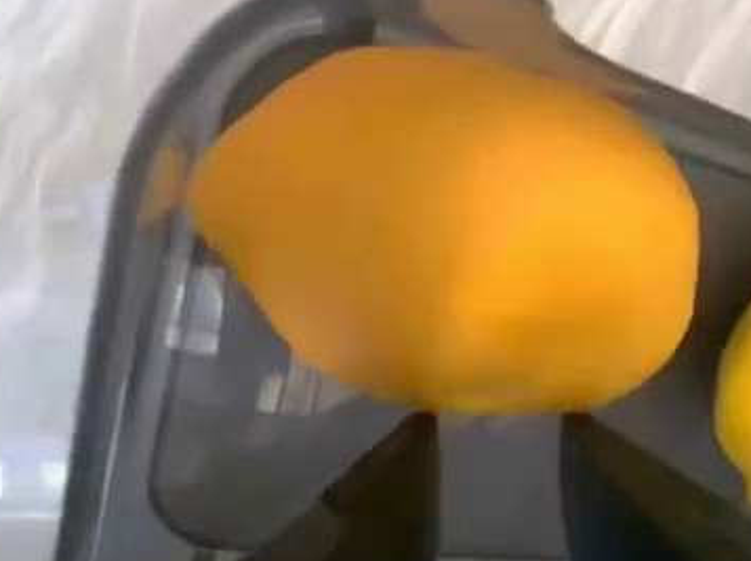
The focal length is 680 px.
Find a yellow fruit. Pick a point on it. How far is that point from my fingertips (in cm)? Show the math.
Where the fingertips would meet: pixel (507, 449), depth ≈ 11.0 cm
Yellow fruit: pixel (442, 206), depth ≈ 8.4 cm
Forward = object depth - fingertip depth = 8.4 - 11.0 = -2.6 cm
Right of the fingertips ≈ -1.0 cm
Down from the fingertips ≈ -3.4 cm
Distance = √(forward² + right² + down²) = √((-2.6)² + (-1.0)² + (-3.4)²) = 4.4 cm
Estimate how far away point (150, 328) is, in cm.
13.6
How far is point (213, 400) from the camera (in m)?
0.147
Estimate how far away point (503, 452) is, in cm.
17.9
